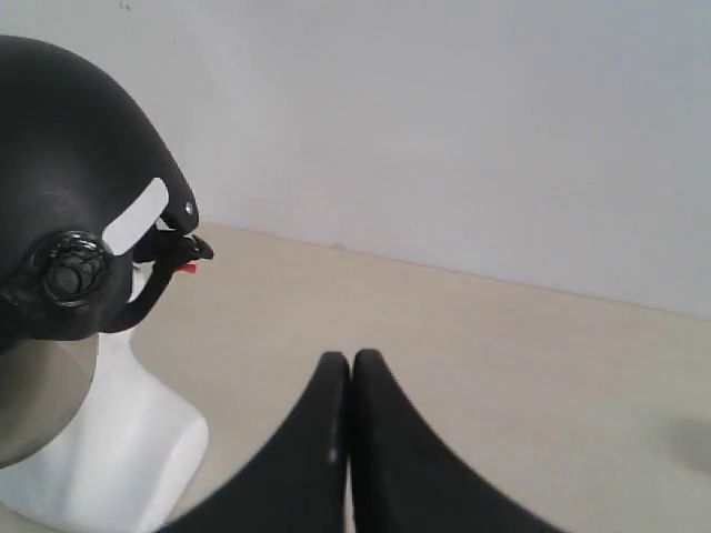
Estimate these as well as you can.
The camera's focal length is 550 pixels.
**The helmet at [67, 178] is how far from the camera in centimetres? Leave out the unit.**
29.9

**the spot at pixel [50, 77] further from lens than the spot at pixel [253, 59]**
No

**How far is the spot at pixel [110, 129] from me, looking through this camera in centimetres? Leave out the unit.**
33.0

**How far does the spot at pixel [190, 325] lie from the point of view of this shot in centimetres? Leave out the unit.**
72.7

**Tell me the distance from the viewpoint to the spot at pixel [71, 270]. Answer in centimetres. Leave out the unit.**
29.5

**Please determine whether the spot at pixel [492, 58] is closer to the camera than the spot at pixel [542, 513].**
No

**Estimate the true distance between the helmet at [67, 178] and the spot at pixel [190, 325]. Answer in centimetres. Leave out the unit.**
45.6

